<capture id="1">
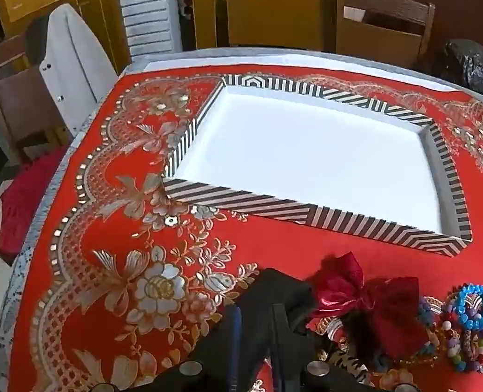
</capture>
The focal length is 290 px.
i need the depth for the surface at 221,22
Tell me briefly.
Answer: Close to 94.6 cm.
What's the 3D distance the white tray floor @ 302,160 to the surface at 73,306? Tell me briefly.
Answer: It comes to 29.8 cm.
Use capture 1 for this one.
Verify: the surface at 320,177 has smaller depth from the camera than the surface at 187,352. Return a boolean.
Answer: False
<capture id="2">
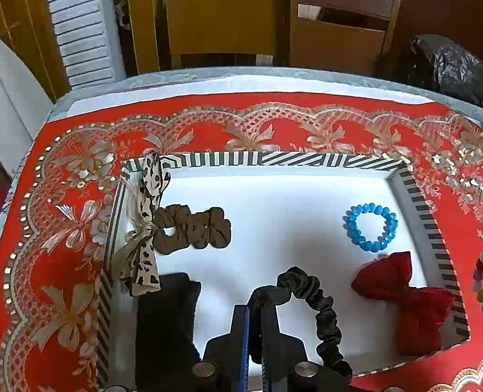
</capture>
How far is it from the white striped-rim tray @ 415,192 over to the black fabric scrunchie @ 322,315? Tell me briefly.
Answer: Around 23.9 cm, point to point.
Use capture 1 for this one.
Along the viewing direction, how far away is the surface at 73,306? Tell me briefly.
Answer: Its depth is about 22.6 cm.
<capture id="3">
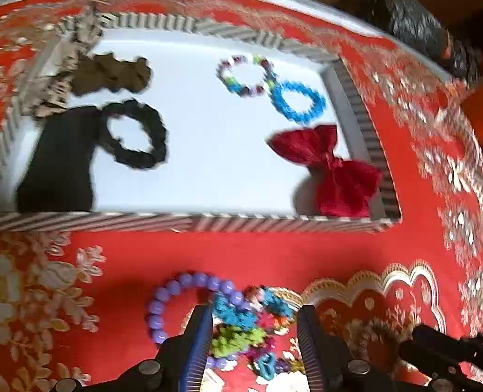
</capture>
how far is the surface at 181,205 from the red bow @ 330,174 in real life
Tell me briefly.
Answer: Approximately 12.8 cm.
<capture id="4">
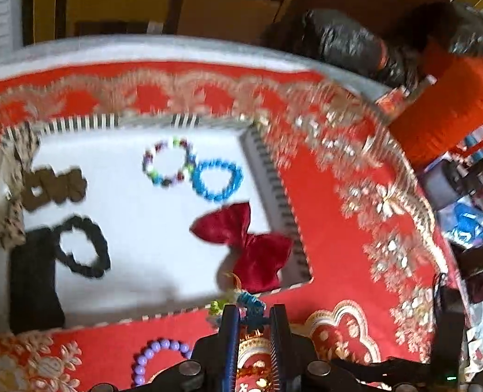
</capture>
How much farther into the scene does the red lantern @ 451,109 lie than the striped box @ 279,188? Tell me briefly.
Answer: 5.9 cm, approximately.
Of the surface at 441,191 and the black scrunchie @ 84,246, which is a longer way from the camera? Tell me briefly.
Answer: The surface at 441,191 sits farther back.
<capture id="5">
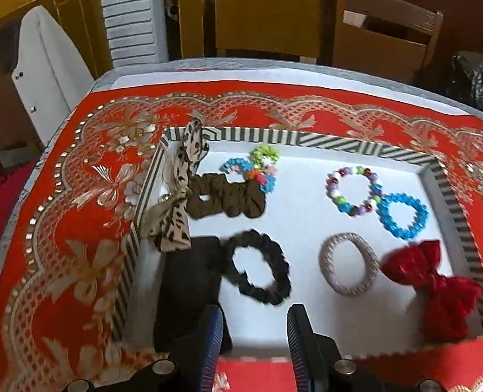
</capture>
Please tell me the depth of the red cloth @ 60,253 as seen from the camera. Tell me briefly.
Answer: Maybe 24.5 cm.
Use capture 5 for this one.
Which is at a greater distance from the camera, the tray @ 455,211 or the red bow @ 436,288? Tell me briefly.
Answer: That's the tray.
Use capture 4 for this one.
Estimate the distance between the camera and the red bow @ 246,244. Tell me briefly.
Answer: Somewhere near 29.5 cm.
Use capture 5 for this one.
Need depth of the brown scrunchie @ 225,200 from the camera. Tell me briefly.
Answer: That's 26.8 cm.
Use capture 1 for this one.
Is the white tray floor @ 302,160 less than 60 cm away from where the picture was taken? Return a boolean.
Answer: True
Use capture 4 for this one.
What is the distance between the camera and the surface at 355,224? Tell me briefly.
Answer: The surface at 355,224 sits about 40.8 cm away.
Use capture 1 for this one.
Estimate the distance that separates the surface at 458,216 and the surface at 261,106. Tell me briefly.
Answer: I get 30.6 cm.
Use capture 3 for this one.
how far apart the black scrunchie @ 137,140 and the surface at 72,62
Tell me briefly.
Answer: roughly 10.9 cm
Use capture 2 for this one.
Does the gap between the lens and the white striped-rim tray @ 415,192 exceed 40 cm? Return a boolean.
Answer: False
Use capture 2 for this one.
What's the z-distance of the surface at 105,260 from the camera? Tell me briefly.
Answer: 22.1 cm.
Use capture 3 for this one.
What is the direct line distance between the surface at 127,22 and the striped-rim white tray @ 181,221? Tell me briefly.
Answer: Approximately 23.7 cm.
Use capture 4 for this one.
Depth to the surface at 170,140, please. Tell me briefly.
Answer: 35.6 cm from the camera.
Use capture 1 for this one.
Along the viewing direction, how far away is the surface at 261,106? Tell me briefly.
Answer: It's roughly 41.2 cm from the lens.
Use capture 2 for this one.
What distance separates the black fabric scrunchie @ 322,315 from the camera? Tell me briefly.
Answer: Somewhere near 13.5 cm.
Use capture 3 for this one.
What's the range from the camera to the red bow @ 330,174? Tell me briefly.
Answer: It's about 24.1 cm away.
